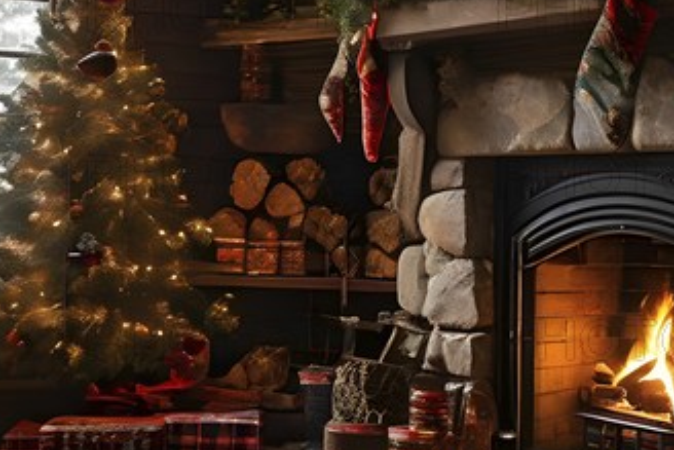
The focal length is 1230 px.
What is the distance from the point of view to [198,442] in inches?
171

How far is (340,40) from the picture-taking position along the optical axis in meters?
4.80

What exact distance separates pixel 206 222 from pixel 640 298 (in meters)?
1.85

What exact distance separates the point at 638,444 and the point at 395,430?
0.75 meters

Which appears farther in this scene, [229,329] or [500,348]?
[229,329]

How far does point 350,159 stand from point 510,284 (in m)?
1.35

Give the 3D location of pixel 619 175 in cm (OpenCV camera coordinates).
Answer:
(86, -15, 377)

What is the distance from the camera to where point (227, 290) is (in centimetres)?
533

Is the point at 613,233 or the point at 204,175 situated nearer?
the point at 613,233

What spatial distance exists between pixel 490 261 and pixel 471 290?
0.44 feet

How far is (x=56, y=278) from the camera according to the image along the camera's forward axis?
15.1ft

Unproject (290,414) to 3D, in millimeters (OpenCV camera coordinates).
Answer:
(-190, 777, 5054)

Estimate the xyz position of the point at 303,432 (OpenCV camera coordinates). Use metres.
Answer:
(-0.14, 0.85, 5.04)

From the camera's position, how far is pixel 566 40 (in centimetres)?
392

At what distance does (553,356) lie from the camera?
4.17m

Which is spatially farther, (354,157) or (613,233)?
(354,157)

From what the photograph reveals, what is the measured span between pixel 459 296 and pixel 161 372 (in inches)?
53.1

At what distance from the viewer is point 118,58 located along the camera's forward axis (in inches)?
189

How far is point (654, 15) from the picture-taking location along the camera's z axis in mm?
3359

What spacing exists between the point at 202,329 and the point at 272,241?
18.9 inches

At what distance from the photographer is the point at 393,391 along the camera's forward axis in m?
4.18
